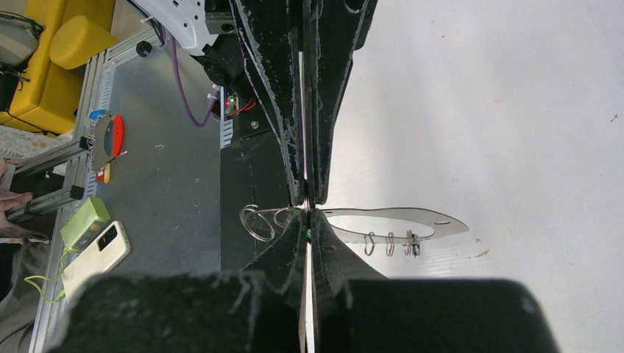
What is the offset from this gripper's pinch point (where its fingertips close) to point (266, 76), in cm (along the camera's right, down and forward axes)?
(-1.5, -5.4, -3.6)

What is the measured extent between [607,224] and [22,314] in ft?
3.737

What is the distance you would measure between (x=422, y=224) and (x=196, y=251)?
1.192 feet

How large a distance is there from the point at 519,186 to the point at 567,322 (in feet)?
0.486

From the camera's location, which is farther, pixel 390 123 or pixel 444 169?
pixel 390 123

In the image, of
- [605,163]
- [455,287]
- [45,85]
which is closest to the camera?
[455,287]

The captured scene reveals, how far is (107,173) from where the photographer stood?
0.689 m

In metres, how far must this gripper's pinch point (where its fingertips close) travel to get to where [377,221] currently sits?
0.294

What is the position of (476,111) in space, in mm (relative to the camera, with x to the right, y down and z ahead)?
(219, -91, 421)

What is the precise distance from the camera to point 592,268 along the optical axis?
0.324m

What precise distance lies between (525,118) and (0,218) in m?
1.096

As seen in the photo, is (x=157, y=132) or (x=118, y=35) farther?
(x=118, y=35)

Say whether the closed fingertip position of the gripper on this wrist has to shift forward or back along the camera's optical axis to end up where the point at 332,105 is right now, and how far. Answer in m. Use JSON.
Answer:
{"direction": "back", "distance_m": 0.032}

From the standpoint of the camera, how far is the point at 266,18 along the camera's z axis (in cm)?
10.5

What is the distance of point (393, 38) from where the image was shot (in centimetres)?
51.1

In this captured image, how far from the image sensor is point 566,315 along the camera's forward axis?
0.321 metres

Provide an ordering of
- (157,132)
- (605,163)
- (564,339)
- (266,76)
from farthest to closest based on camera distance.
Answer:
(157,132) → (605,163) → (564,339) → (266,76)

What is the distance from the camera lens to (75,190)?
700 millimetres

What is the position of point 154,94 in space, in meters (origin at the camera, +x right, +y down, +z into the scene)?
(-0.359, -0.194, 0.721)

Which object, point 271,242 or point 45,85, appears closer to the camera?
point 271,242

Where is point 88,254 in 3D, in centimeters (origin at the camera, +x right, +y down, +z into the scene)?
(-44.1, 14.9, 62.0)

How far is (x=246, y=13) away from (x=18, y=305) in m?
1.045

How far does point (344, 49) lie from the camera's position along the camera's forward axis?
11.0 cm

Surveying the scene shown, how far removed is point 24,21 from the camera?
2.114 meters

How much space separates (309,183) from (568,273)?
0.350m

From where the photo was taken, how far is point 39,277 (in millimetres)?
660

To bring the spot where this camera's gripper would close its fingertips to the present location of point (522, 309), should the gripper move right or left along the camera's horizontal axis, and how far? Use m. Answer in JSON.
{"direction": "right", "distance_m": 0.022}
